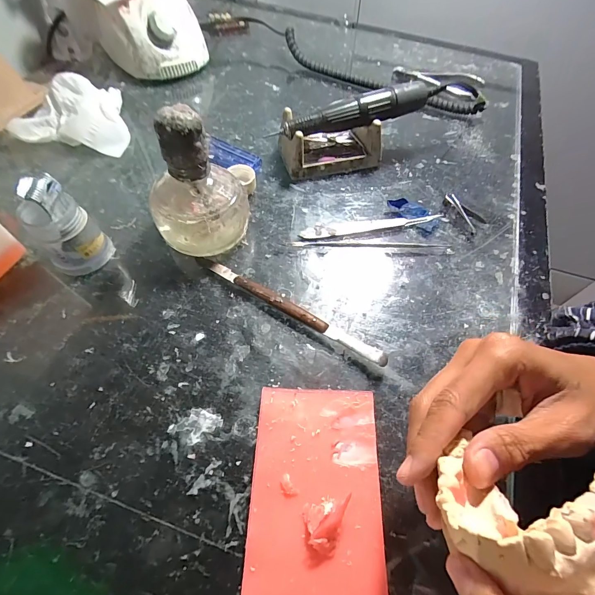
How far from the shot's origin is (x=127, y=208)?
312 mm

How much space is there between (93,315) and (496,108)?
20.35 inches

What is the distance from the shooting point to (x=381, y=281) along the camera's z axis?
27.1 cm

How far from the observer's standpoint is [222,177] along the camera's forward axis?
26.6 cm

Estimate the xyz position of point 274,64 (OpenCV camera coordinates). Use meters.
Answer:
(-0.033, -0.344, 0.487)

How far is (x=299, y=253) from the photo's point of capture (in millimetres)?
287

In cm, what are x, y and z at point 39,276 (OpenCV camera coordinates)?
(-20.5, -1.6, 27.1)

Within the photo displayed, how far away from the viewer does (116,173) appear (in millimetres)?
336

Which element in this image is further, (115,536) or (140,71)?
(140,71)

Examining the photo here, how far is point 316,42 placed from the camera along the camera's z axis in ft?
1.69

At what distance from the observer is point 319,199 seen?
0.32 meters

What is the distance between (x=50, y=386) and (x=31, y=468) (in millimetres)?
49

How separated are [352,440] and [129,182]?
1.026 feet

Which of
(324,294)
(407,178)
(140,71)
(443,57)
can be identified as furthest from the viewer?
(443,57)

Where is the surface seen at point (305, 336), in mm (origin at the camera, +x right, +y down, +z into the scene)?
(6, 30, 244)

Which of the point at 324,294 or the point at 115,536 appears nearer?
the point at 115,536

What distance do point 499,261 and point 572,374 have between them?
157mm

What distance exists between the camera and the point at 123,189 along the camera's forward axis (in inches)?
12.71

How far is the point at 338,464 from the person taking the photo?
197mm

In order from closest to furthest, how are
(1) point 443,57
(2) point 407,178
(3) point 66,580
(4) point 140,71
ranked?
(3) point 66,580 → (2) point 407,178 → (4) point 140,71 → (1) point 443,57

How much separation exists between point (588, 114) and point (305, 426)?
0.90 meters

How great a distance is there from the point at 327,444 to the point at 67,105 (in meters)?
0.42

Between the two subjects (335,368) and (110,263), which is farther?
(110,263)
